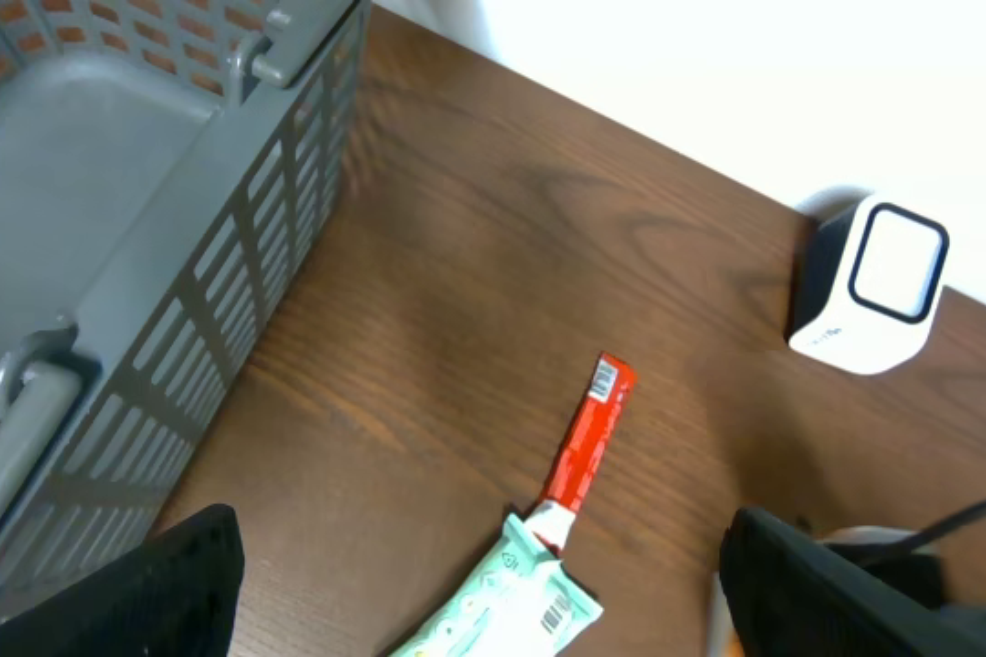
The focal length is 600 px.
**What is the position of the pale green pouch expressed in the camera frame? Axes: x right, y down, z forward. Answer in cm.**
(2.6, 17.5, 36.8)

